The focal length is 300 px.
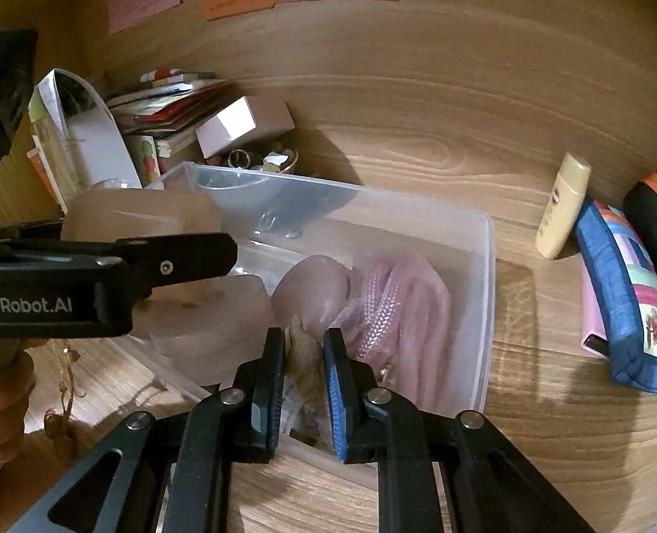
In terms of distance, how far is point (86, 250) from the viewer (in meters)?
0.07

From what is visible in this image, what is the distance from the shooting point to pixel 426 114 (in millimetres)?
249

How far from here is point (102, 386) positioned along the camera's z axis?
6.48 inches

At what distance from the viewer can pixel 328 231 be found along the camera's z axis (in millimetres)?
236

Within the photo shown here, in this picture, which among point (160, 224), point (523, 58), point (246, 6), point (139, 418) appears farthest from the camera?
point (246, 6)

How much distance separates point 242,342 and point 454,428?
0.10 meters

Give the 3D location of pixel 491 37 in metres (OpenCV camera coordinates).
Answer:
(0.145, -0.192, 0.175)

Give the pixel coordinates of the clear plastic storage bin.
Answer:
(478, 281)

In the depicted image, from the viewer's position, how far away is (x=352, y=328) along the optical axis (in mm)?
140

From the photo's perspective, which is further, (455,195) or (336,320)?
(455,195)

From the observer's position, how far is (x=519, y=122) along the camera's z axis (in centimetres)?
21.6

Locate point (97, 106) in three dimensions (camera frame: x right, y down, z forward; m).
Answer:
(-0.210, -0.150, 0.191)

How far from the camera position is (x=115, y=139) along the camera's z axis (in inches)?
8.64

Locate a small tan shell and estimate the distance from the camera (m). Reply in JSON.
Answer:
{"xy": [303, 355], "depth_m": 0.119}

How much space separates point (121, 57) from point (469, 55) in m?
0.43

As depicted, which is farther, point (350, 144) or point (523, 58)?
point (350, 144)

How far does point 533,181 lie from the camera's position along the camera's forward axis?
245mm

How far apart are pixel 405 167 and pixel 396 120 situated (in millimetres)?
50

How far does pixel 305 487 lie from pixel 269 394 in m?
0.10
